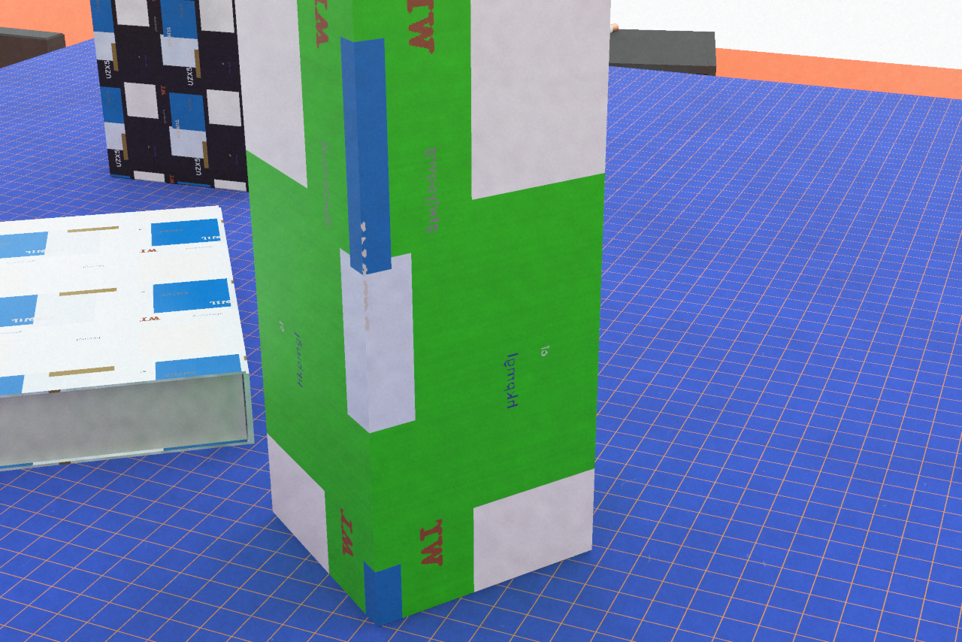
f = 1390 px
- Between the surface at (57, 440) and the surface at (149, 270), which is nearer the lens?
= surface at (57, 440)
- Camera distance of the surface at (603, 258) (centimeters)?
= 66.8
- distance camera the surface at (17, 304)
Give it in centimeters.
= 54.4
